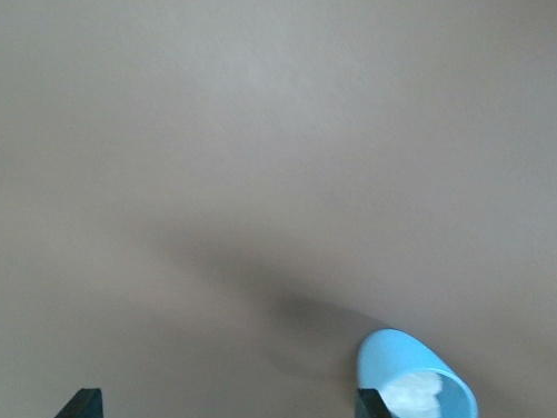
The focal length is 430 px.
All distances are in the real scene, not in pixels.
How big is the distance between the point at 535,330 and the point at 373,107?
26.0 centimetres

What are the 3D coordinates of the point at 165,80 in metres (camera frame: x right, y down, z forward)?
(-0.100, -0.113, 0.383)

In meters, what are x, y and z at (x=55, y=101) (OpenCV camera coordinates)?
(-0.202, -0.097, 0.384)

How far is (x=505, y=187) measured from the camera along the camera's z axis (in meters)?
0.394

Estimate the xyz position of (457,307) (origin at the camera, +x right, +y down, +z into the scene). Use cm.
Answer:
(16.8, 9.3, 40.7)

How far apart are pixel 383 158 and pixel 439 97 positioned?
70 mm

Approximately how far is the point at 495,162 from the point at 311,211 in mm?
167

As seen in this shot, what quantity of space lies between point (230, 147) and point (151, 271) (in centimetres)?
13.9

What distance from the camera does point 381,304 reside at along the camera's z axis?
40.7 cm

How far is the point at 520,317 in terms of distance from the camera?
1.340ft

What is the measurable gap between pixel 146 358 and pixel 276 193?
0.682 feet

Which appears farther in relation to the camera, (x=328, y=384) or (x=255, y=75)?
(x=328, y=384)

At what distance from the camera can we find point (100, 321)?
0.409 m

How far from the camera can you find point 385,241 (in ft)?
1.313

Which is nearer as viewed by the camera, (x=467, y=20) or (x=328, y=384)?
(x=467, y=20)

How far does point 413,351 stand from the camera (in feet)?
1.183

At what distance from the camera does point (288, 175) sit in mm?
393

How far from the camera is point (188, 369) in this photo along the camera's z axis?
41.5 cm

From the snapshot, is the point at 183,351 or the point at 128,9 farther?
the point at 183,351

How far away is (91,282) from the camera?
1.326 feet

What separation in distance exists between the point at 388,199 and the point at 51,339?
13.95 inches
